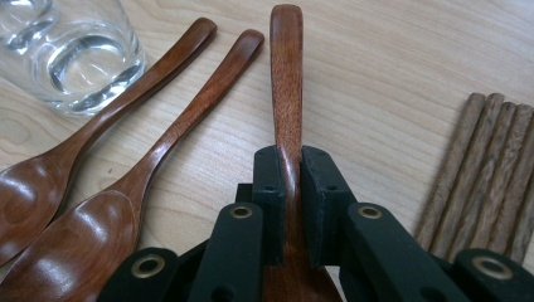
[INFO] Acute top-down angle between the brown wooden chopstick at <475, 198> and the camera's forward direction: 37°
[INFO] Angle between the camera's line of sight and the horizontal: 66°
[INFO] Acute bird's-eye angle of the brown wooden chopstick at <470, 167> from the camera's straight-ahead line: 36°
